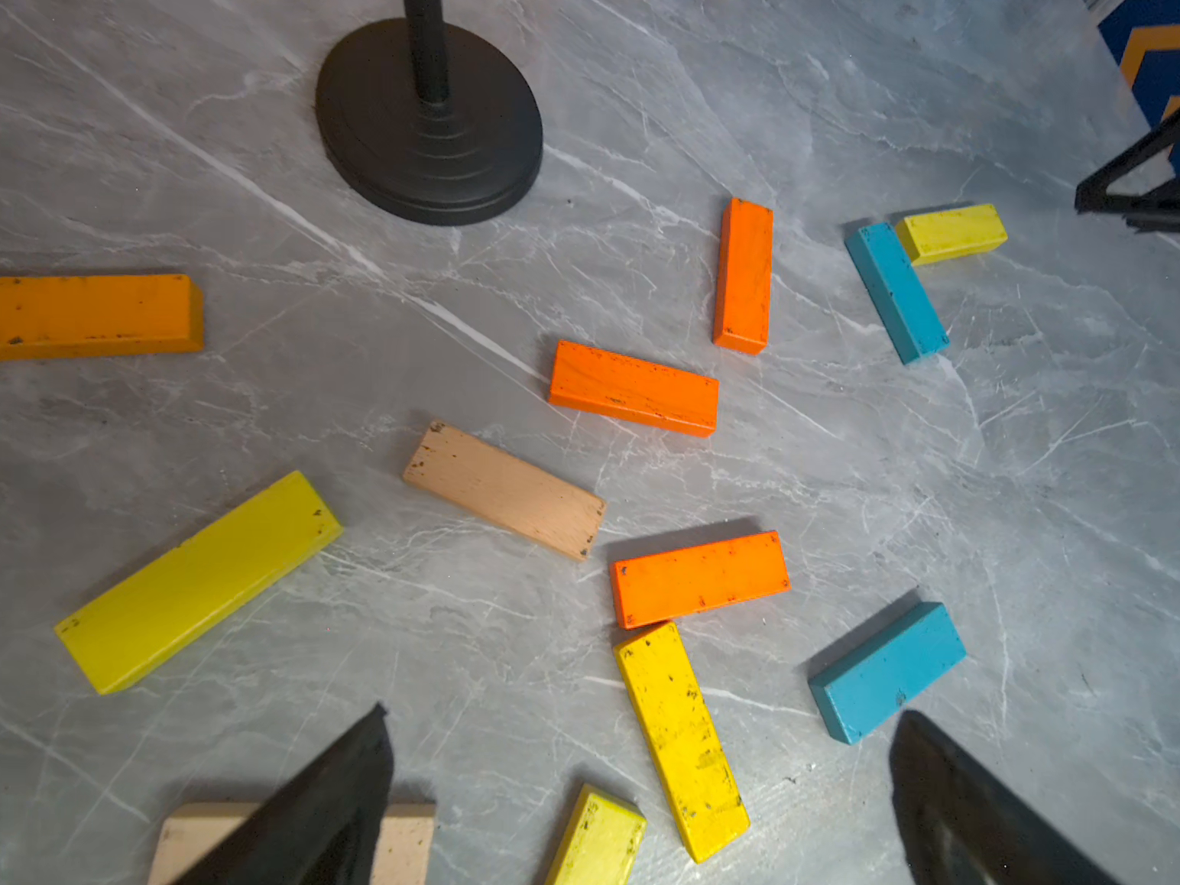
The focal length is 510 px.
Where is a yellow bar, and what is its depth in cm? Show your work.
Location: (160, 609)
Opposite edges: (176, 546), (224, 617)
Apparent size = √((224 - 176)² + (617 - 546)²) = 86 px
Physical size ≈ 3.1 cm
Depth = focal length · physical size / apparent size = 510 · 3.1 / 86 = 18.4 cm
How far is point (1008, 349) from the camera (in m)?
0.371
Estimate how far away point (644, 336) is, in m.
0.292
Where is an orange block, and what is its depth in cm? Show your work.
Location: (603, 384)
Opposite edges: (554, 371), (717, 407)
Apparent size = √((717 - 554)² + (407 - 371)²) = 167 px
Physical size ≈ 8.7 cm
Depth = focal length · physical size / apparent size = 510 · 8.7 / 167 = 26.6 cm
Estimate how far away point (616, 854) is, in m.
0.212
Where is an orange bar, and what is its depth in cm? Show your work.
Location: (746, 256)
Opposite edges: (739, 351), (749, 202)
Apparent size = √((749 - 739)² + (351 - 202)²) = 149 px
Physical size ≈ 9.2 cm
Depth = focal length · physical size / apparent size = 510 · 9.2 / 149 = 31.5 cm
